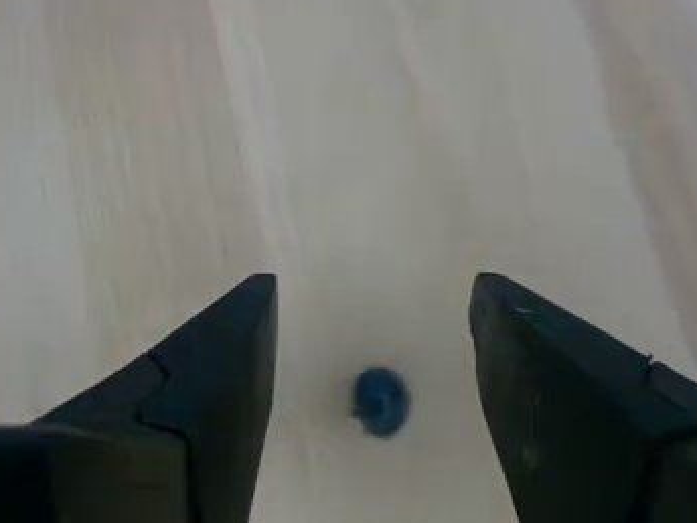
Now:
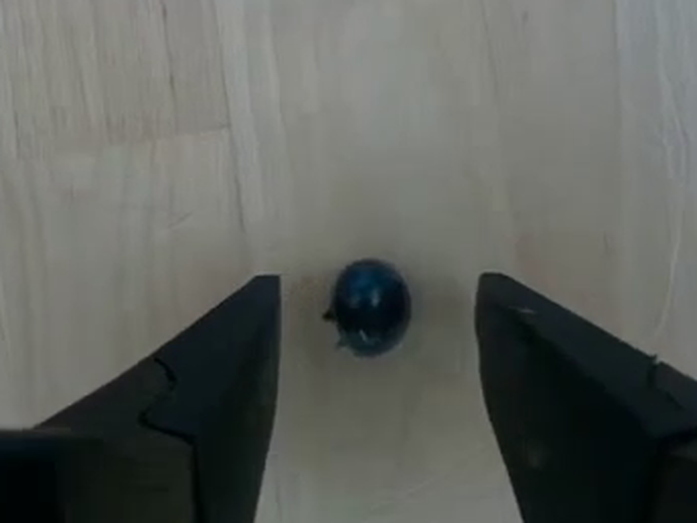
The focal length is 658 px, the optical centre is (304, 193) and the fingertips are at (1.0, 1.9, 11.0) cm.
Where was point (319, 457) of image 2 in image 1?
[348, 521]
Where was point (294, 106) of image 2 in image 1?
[310, 254]
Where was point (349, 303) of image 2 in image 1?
[363, 398]
